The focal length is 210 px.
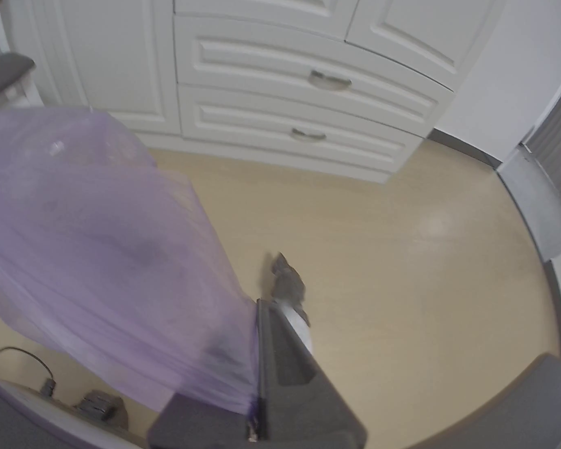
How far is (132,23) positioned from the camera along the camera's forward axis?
0.274 metres

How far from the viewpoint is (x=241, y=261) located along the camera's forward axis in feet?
1.770

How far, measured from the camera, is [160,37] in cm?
32.3

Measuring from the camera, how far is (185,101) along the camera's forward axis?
0.489m

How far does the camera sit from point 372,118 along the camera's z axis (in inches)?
22.07

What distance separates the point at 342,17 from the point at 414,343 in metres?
0.856

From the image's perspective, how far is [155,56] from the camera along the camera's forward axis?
0.362 m

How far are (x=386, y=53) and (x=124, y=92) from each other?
2.391 ft

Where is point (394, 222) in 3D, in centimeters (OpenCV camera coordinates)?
(42.6, 0.2, 75.1)

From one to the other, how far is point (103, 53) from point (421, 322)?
1189 millimetres

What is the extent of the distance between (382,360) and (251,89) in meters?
0.789

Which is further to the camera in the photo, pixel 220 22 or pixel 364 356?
pixel 364 356

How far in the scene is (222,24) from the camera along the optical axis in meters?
0.325

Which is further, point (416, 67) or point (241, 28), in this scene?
point (416, 67)

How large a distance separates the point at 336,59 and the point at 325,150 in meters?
0.301

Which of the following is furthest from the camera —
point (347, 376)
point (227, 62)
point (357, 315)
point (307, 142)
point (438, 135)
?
point (438, 135)

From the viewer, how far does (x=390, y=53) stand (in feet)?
1.284

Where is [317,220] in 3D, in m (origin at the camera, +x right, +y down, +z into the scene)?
(0.117, -0.011, 0.666)

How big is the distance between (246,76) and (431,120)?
1.919 feet

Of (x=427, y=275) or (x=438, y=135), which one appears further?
(x=438, y=135)

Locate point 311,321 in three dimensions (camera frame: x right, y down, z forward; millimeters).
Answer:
(81, 239, 508)

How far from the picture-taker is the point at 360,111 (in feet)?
1.779

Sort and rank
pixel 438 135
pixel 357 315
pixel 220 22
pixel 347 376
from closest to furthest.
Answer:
pixel 220 22 → pixel 347 376 → pixel 357 315 → pixel 438 135
